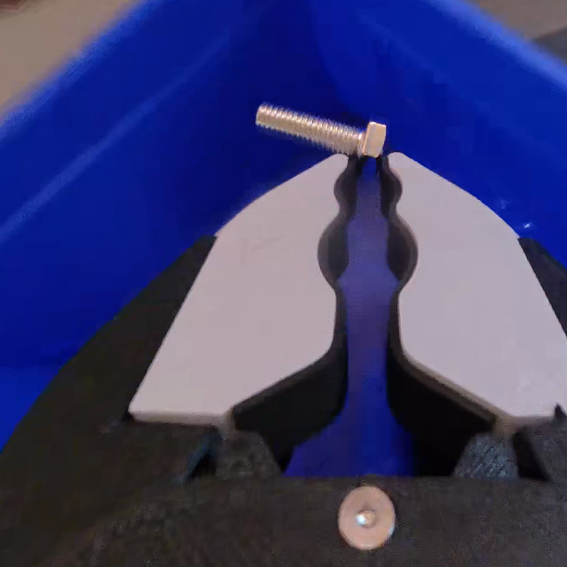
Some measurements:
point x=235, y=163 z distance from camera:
211 mm
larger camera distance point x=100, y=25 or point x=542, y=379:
point x=100, y=25
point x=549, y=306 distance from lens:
75 mm
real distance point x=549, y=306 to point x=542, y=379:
15 mm
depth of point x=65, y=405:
76 mm
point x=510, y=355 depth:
70 mm
